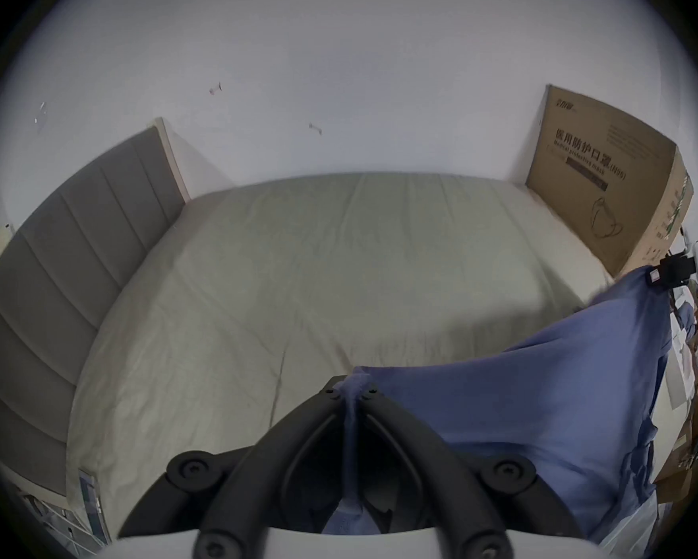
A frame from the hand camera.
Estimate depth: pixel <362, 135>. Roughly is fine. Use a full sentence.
The depth of pixel <362, 135> is 68 centimeters.
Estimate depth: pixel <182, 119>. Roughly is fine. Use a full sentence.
The depth of pixel <182, 119> is 55 centimeters.
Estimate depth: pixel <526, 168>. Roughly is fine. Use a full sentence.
The depth of pixel <526, 168> is 72 centimeters.
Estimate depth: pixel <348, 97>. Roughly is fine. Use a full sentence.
The depth of pixel <348, 97> is 58 centimeters.
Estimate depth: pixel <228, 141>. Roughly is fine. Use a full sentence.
The depth of pixel <228, 141> is 65 centimeters.
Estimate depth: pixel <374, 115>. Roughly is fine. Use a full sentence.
The depth of pixel <374, 115> is 63 centimeters.
